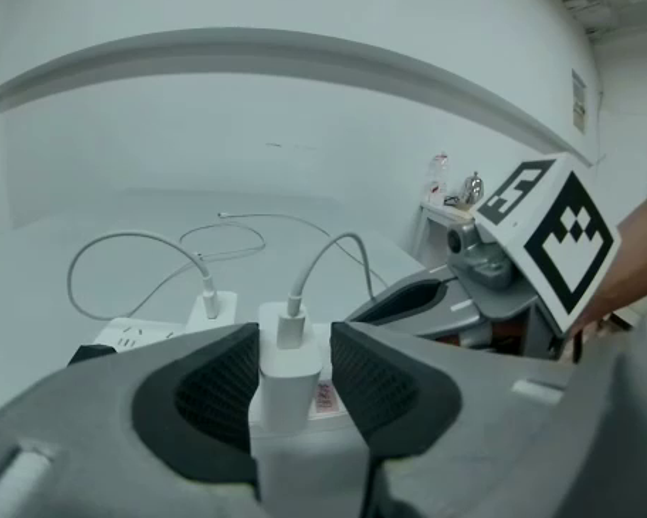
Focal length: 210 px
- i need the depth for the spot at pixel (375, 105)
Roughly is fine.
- The camera is separated from the spot at pixel (375, 105) by 36 inches.
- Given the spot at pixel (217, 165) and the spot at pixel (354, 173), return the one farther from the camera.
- Comparing how far the spot at pixel (217, 165) and the spot at pixel (354, 173) are from the camera, the farther is the spot at pixel (354, 173).
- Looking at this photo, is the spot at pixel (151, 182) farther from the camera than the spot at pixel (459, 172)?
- nope
